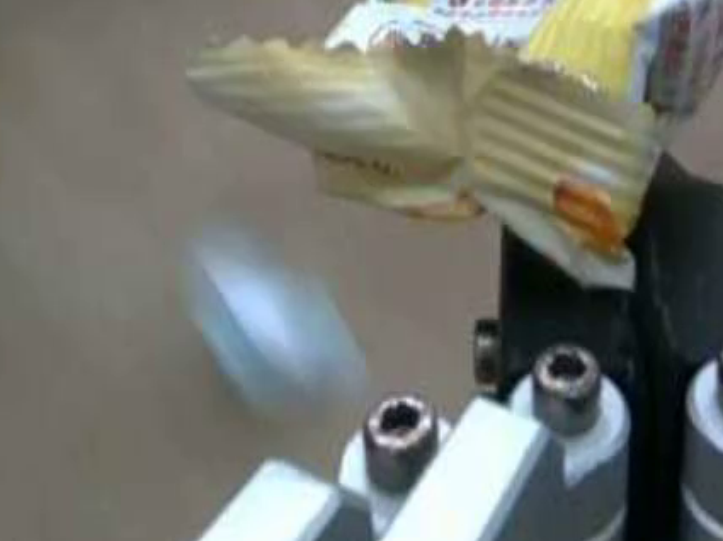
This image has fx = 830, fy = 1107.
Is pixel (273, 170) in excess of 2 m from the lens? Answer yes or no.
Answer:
No
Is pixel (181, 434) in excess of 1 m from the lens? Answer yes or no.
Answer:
No
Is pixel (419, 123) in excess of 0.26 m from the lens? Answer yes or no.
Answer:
No
